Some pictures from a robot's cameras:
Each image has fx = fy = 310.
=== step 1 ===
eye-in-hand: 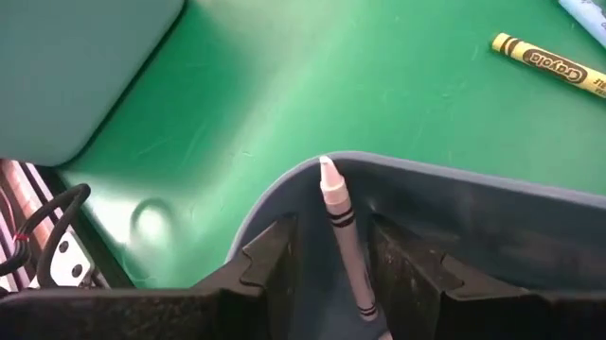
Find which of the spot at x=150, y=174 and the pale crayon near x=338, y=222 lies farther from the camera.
My answer is the spot at x=150, y=174.
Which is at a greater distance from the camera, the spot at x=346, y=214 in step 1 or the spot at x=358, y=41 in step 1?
The spot at x=358, y=41 in step 1 is the more distant one.
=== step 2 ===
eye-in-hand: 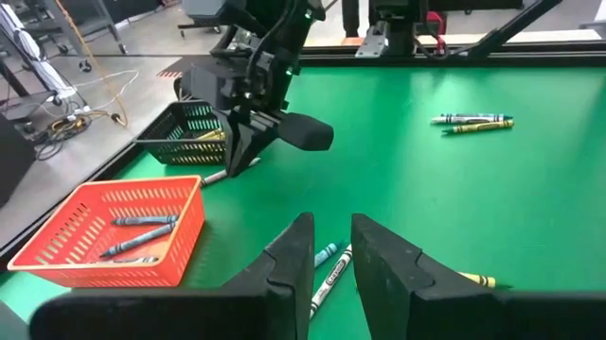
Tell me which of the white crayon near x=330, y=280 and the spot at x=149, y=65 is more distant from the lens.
The spot at x=149, y=65.
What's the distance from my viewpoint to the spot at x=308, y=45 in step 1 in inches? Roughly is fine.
Looks like 9 inches.
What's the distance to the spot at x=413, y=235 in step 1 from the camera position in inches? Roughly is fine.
About 3 inches from the camera.
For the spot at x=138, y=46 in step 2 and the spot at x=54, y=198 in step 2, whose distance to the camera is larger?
My answer is the spot at x=138, y=46 in step 2.
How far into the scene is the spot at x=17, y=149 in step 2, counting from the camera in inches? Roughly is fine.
Somewhere near 82 inches.
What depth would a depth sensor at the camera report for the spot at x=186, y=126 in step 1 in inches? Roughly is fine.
I'd say 10 inches.
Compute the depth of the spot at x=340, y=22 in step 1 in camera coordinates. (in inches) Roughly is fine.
9 inches from the camera.
